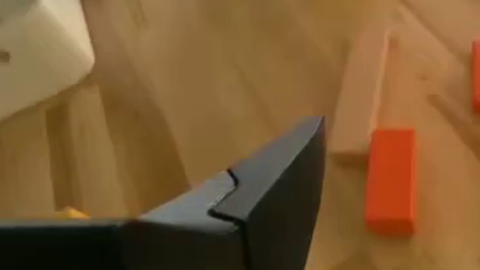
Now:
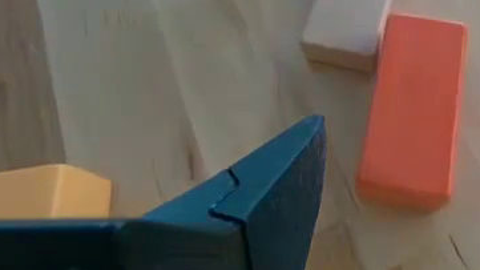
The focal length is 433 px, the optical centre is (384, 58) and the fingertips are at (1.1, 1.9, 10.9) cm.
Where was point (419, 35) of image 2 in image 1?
[389, 139]
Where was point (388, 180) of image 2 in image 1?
[379, 216]
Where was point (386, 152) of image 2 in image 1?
[377, 203]
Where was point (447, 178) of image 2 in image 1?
[409, 209]
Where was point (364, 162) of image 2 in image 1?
[367, 212]
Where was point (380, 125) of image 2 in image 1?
[373, 190]
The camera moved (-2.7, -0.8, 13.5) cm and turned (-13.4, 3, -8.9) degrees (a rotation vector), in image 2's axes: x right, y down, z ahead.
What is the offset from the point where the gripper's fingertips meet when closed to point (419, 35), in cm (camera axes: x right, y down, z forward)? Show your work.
Match in image 1: (389, 139)
Lens distortion: small
With the camera's turn undone = (389, 139) rotated by (13.4, -3, 8.9) degrees = (362, 35)
Parallax in x = 362 − 419 = -57 px
Pixels from centre = 362 − 384 = -22 px
Depth = (focal length × move right − pixels from centre × move ahead) / parallax = (433 × (-2.7) − (-22) × 13.5) / (-57) = (-1169.1 − (-297)) / (-57) = -872.1 / (-57) = 15.3 cm
Right of the camera = (x − centre x) × depth / focal length = (419 − 384) × 15.3 / 433 = 1.2 cm
Down from the camera = (y − centre y) × depth / focal length = (35 − 58) × 15.3 / 433 = -0.8 cm
Offset = (right, down, depth) − fingertips = (1.2, -0.8, 15.3) − (1.1, 1.9, 10.9) = (0.1, -2.7, 4.4) cm
Between the fingers? no
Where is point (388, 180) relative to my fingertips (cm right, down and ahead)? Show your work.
Match in image 1: (379, 216)
Lens distortion: small
With the camera's turn undone = (379, 216) rotated by (13.4, -3, 8.9) degrees = (342, 105)
Parallax in y = 105 − 180 = -75 px
Pixels from centre = 105 − 58 = 47 px
Depth = (focal length × move down − pixels from centre × move ahead) / parallax = (433 × (-0.8) − 47 × 13.5) / (-75) = (-346.4 − 634.5) / (-75) = -980.9 / (-75) = 13.1 cm
Right of the camera = (x − centre x) × depth / focal length = (388 − 384) × 13.1 / 433 = 0.1 cm
Down from the camera = (y − centre y) × depth / focal length = (180 − 58) × 13.1 / 433 = 3.7 cm
Offset = (right, down, depth) − fingertips = (0.1, 3.7, 13.1) − (1.1, 1.9, 10.9) = (-1.0, 1.8, 2.2) cm
Between the fingers? no
